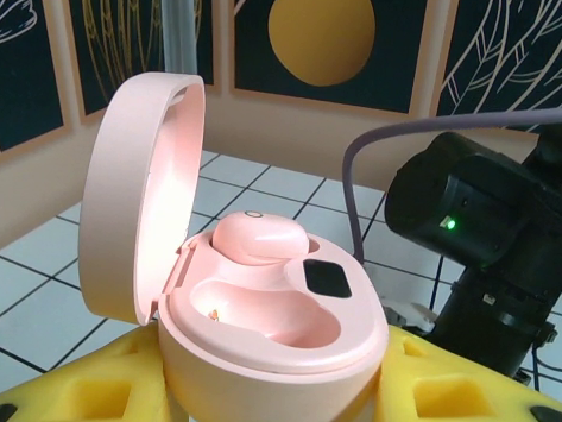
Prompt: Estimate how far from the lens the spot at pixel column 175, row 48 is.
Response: 0.817m

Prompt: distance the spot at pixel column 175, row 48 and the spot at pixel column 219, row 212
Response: 0.340m

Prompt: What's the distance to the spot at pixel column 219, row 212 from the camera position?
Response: 0.675m

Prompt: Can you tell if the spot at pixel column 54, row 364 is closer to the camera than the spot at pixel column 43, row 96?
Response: Yes

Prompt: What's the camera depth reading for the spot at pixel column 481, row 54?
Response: 0.672m

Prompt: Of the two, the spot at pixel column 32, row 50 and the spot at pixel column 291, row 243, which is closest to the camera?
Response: The spot at pixel column 291, row 243

